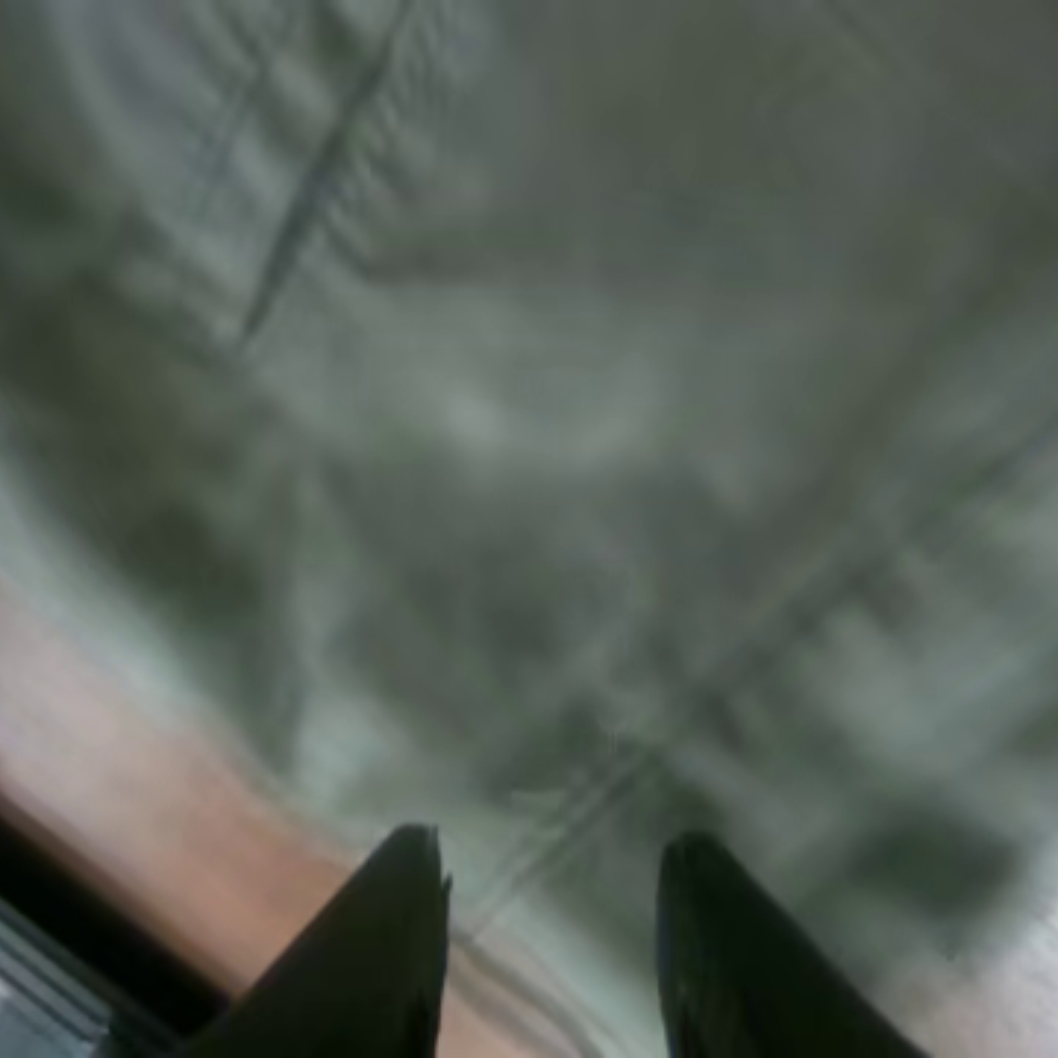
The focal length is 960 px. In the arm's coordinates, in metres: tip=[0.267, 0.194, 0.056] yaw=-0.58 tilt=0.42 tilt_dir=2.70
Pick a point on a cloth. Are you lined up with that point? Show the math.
Cloth: pixel (639, 401)
Spot straight below the gripper: (730, 556)
Error right in the image ≈ -0.017 m
Error up in the image ≈ 0.024 m
Image right, in the arm's axes = (cos(yaw), sin(yaw)) = (cos(-0.58), sin(-0.58)) = (0.836, -0.548)
Image up, in the arm's axes = (-sin(yaw), cos(yaw)) = (0.548, 0.836)
Move = error right × image right + error up × image up = -0.017 × (0.836, -0.548) + 0.024 × (0.548, 0.836) = (-0.001, 0.029) m
Goal = tip + move = (0.267, 0.194) + (-0.001, 0.029) = (0.266, 0.223) m
Length of the move = √((-0.001)² + 0.029²) = 0.029 m
Lined up (within 0.02 m)? 0.029 ≥ 0.02, so no
